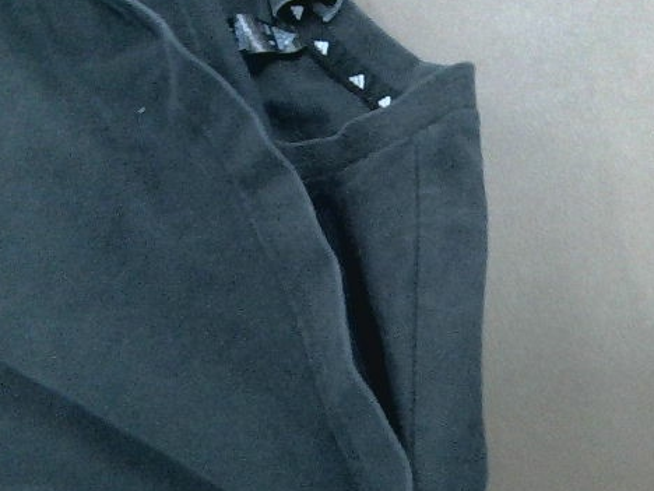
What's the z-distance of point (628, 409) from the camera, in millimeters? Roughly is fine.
Point (628, 409) sits about 200 millimetres away.
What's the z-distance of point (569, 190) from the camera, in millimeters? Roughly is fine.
It's about 217 millimetres away.
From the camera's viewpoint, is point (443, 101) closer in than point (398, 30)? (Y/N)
Y
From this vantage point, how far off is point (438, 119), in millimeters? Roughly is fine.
Maybe 206 millimetres.
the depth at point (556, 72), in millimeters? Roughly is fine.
It's 227 millimetres away.
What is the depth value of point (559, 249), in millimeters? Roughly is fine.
Point (559, 249) sits about 213 millimetres away.
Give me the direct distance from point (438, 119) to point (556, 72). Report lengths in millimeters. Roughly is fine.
About 54 millimetres apart.
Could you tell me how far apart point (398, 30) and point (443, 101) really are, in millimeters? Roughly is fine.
That's roughly 49 millimetres.
